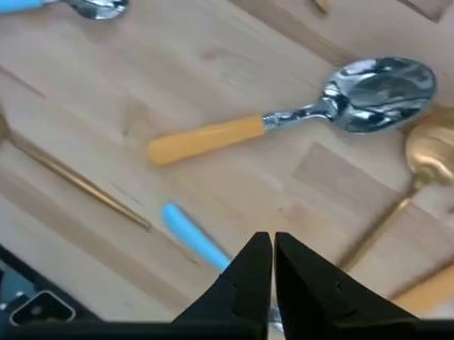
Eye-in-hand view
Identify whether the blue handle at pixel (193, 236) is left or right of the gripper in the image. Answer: Measured against the claw, the blue handle at pixel (193, 236) lies left.
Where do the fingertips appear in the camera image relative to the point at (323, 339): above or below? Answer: In the camera image, the fingertips are above the point at (323, 339).
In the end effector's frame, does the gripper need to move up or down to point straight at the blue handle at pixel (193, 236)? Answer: In the end effector's frame, pointing straight at the blue handle at pixel (193, 236) requires the gripper to move down.
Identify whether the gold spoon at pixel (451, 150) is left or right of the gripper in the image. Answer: Measured against the claw, the gold spoon at pixel (451, 150) lies right.
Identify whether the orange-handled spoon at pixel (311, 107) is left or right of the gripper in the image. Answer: Measured against the claw, the orange-handled spoon at pixel (311, 107) lies right.
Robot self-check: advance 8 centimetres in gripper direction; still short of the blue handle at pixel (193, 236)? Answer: yep
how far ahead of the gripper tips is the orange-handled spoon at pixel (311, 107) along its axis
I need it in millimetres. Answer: The fingertips would come level with the orange-handled spoon at pixel (311, 107) after a forward move of 121 millimetres.
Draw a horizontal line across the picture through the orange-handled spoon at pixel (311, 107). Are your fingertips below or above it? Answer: The fingertips appear below the orange-handled spoon at pixel (311, 107) in the picture.
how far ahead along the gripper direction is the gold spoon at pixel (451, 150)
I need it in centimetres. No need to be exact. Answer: Moving straight along its axis, the tool tip reaches the level of the gold spoon at pixel (451, 150) after 9 centimetres.
